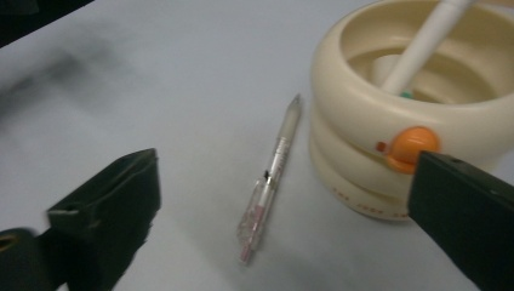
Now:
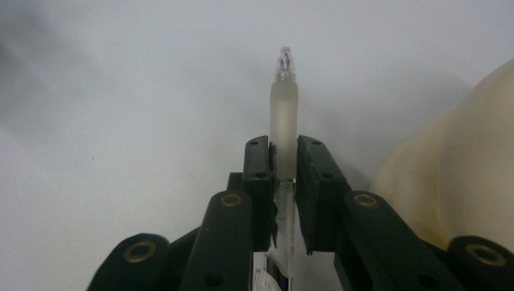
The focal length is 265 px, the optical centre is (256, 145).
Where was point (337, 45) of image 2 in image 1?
[302, 56]
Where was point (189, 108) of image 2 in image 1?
[199, 96]
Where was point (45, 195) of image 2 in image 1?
[98, 147]
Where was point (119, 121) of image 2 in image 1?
[152, 105]
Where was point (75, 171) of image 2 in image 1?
[120, 133]
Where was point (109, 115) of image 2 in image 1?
[146, 102]
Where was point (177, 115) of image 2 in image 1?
[191, 100]
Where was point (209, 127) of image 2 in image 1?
[211, 105]
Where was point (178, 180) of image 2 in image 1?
[187, 135]
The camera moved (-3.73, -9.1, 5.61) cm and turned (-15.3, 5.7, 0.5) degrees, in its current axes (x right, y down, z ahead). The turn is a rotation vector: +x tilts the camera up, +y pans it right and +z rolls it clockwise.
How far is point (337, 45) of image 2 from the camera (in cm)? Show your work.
Same point in image 1: (302, 56)
Lens distortion: small
Corrected for the turn = (302, 56) rotated by (15.3, -5.7, -0.5) degrees = (278, -31)
Disparity in y = -31 - 45 = -76 px
Pixels from centre = -31 - 145 = -176 px
Depth = (focal length * move down - pixels from centre * move ahead) / disparity = (265 * (-9.1) - (-176) * 5.61) / (-76) = (-2411.5 - (-987.36)) / (-76) = -1424.14 / (-76) = 18.7 cm
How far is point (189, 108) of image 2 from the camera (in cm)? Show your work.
Same point in image 1: (199, 96)
Lens distortion: small
Corrected for the turn = (199, 96) rotated by (15.3, -5.7, -0.5) degrees = (163, 15)
Disparity in y = 15 - 108 = -93 px
Pixels from centre = 15 - 145 = -130 px
Depth = (focal length * move down - pixels from centre * move ahead) / disparity = (265 * (-9.1) - (-130) * 5.61) / (-93) = (-2411.5 - (-729.3)) / (-93) = -1682.2 / (-93) = 18.1 cm
